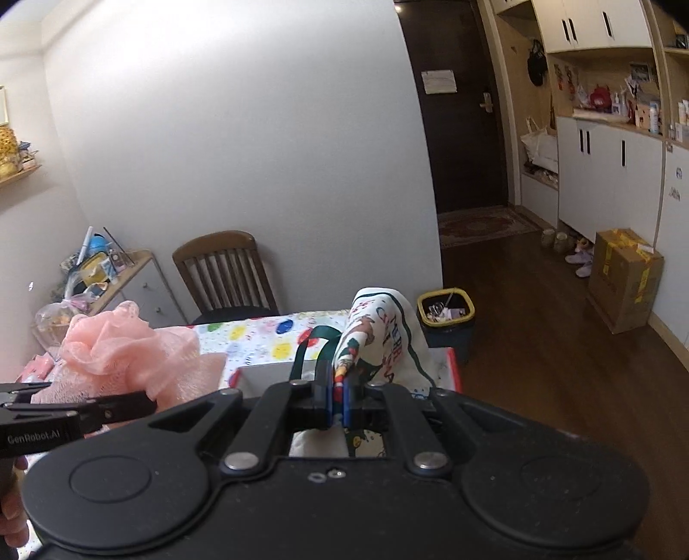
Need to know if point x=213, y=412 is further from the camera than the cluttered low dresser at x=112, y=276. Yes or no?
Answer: no
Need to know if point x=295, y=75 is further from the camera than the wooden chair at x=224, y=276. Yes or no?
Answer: no
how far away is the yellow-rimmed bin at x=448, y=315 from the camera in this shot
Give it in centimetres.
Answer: about 131.6 cm
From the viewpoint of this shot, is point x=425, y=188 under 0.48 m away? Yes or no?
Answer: no
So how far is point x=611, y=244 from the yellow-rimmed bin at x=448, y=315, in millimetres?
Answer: about 945 mm
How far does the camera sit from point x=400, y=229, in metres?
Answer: about 1.283 m
